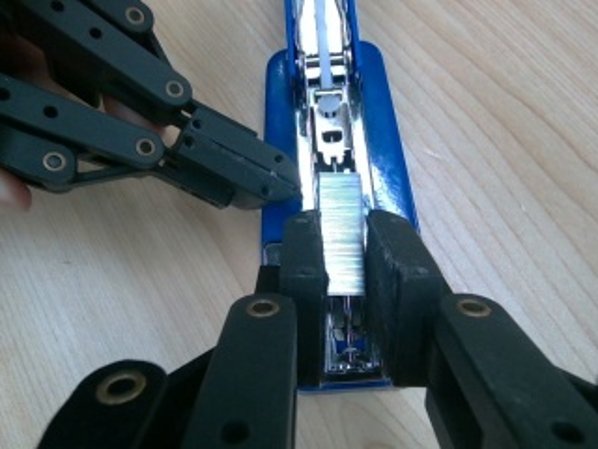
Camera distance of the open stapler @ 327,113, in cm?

Around 13.3 centimeters

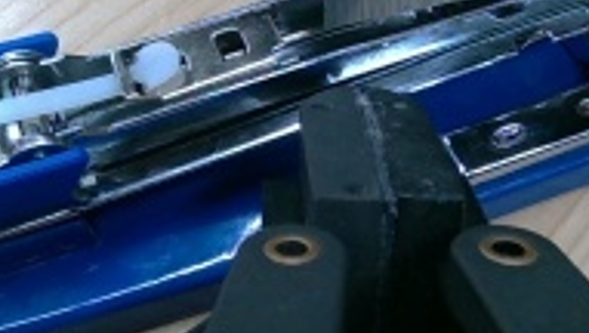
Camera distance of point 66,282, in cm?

Around 10.4 centimeters

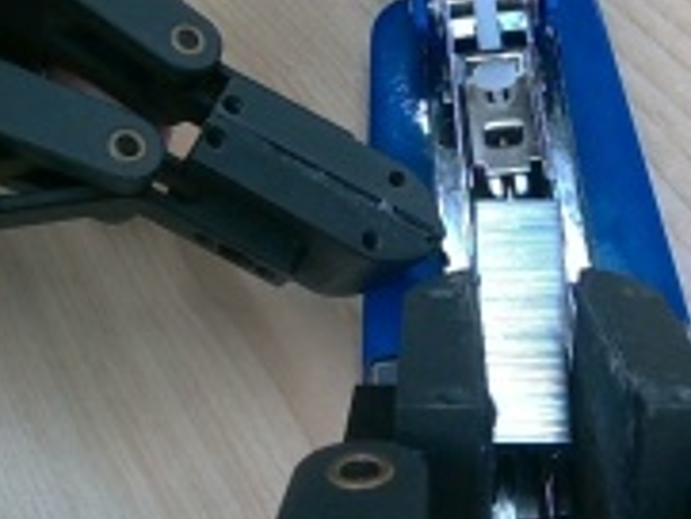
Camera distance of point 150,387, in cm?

Around 16.2 centimeters

